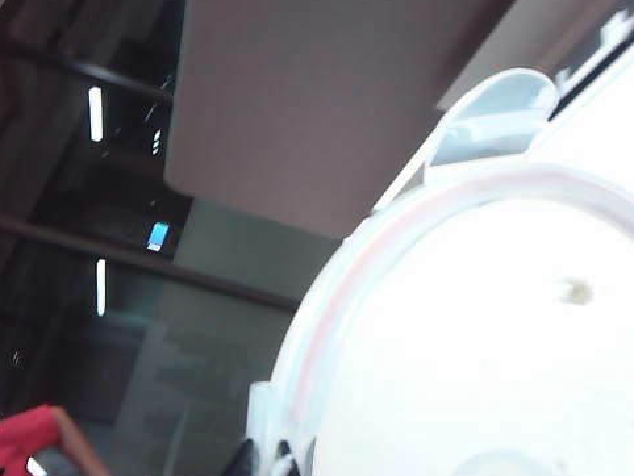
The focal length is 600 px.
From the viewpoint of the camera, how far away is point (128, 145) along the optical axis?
11.914 feet

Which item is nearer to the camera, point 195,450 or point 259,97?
point 259,97

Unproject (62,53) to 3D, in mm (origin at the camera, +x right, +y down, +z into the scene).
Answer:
(-1525, -1108, 3555)

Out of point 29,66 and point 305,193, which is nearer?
point 305,193

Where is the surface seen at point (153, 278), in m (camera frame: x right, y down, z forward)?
(-0.878, 0.214, 3.224)

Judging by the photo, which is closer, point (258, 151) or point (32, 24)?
point (258, 151)

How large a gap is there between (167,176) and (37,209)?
9.249 ft

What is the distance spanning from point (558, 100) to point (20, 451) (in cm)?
163.2

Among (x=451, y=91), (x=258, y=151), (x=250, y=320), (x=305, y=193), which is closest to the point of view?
(x=451, y=91)

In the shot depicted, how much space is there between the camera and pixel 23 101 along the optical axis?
11.407ft

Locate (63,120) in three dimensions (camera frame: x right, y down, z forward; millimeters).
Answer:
(-1523, -709, 3587)

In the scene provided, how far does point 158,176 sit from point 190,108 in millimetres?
2956

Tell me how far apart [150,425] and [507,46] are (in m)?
2.793

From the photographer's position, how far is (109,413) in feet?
10.049

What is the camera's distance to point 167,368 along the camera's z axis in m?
3.040

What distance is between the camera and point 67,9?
3.598 metres

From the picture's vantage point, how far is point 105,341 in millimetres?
3194

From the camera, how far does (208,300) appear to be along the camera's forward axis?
3194 mm

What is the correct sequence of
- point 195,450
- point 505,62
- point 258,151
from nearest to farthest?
point 505,62 < point 258,151 < point 195,450

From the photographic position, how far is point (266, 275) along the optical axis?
3.310 meters

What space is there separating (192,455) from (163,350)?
523 millimetres

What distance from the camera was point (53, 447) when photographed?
170.9 cm

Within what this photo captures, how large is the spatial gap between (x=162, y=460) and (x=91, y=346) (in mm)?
718
